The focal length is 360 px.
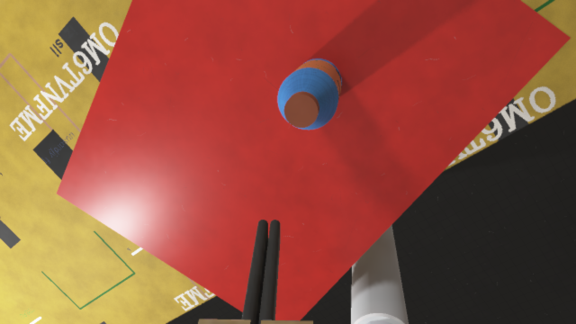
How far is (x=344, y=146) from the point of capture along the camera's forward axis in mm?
476

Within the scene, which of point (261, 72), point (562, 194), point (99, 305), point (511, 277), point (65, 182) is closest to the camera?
point (261, 72)

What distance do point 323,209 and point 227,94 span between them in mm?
208

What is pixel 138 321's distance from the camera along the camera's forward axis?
669mm

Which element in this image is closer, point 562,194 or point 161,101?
point 161,101

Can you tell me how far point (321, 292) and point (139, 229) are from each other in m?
0.311

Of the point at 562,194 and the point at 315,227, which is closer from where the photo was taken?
the point at 315,227

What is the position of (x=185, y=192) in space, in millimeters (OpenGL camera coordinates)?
(-154, -45, -545)

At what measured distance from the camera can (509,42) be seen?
0.399 metres

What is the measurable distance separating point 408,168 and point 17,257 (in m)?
0.700

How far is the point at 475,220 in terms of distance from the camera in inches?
44.59

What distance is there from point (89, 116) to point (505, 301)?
134.6cm

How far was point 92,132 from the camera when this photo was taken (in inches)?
21.10

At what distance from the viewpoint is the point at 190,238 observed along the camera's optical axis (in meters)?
0.576

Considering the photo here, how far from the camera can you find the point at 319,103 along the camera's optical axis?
329mm

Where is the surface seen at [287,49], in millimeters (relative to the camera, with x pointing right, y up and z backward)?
(-1, 138, -443)

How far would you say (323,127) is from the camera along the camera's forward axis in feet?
1.546
